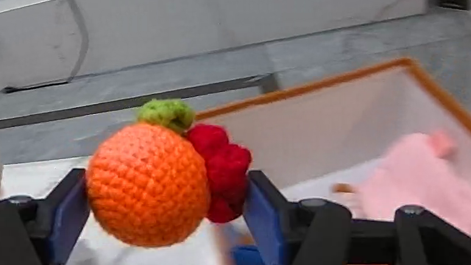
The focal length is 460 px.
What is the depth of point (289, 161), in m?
0.409
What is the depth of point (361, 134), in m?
0.406
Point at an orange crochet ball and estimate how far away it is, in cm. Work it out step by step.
Location: (147, 177)
Endpoints: (87, 192), (207, 177)
Size in pixels = √((207 - 87)² + (192 - 177)²) = 121 px
Physical size ≈ 3.4 cm
Depth = focal length · physical size / size in pixels = 460 · 3.4 / 121 = 12.9 cm
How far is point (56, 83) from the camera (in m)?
1.612
